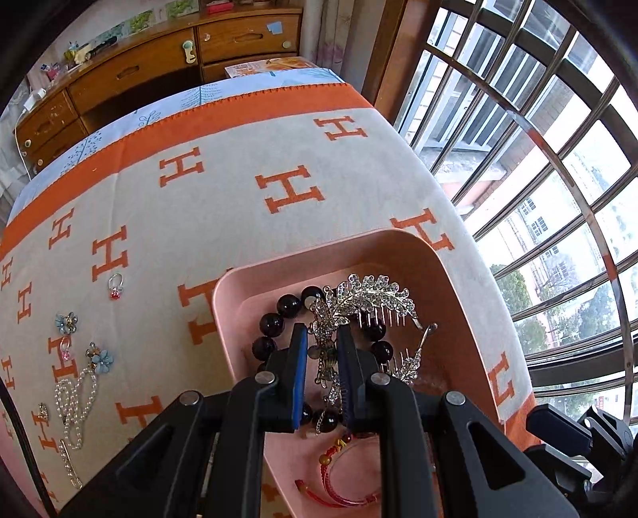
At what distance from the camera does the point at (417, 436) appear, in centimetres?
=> 5 centimetres, roughly.
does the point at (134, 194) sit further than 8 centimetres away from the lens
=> Yes.
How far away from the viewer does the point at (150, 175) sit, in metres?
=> The point at (150, 175) sits about 0.19 metres away.
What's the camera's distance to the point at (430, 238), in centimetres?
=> About 19 centimetres.
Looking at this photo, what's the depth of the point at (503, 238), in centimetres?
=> The point at (503, 238) sits about 111 centimetres away.
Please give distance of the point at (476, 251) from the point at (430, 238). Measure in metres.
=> approx 0.05 metres
